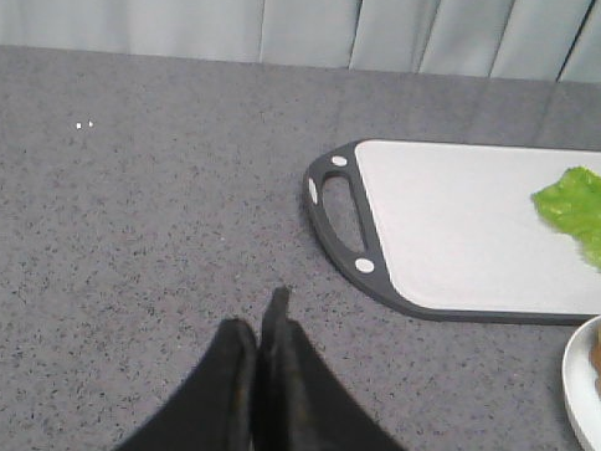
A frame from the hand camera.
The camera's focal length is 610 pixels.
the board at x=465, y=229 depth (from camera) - 21 in
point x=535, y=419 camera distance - 16 in
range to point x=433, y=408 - 15 in
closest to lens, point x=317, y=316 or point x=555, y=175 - Point x=317, y=316
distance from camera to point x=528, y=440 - 15 in
